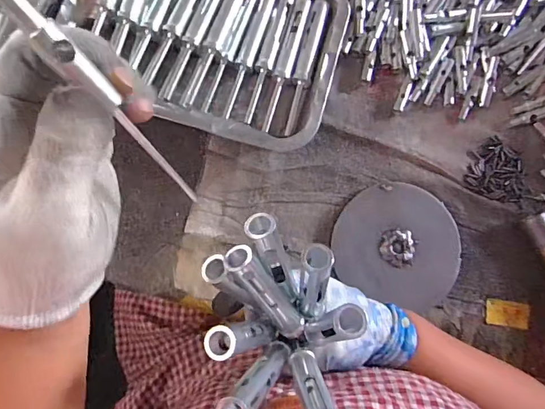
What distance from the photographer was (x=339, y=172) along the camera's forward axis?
42.0 centimetres

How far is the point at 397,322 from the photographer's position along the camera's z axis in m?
0.333

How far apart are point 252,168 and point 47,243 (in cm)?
26.2

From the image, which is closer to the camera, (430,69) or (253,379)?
(253,379)

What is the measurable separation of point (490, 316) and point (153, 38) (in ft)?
1.405

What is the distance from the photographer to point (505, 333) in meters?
0.414

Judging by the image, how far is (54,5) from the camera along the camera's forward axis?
394 mm

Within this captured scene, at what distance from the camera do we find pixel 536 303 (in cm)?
41.8

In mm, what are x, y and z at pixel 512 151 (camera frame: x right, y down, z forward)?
(256, -57, 436)

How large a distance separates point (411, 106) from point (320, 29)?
0.124 metres

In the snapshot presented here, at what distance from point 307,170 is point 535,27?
0.289 m

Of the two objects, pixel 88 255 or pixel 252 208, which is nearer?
pixel 88 255

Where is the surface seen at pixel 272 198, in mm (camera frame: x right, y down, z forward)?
(0, -6, 408)

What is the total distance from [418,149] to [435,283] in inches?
5.40

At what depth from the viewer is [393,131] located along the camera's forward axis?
43.3 centimetres

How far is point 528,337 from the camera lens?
1.358ft

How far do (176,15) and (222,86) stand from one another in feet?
0.253

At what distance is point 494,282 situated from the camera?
0.420 metres

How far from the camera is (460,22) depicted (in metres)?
0.438

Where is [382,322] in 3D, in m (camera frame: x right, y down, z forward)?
(0.087, 0.092, 0.325)

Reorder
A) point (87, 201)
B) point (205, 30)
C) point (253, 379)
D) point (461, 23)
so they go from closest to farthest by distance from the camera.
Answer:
point (87, 201), point (253, 379), point (205, 30), point (461, 23)

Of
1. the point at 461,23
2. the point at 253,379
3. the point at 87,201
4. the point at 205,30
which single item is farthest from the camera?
the point at 461,23
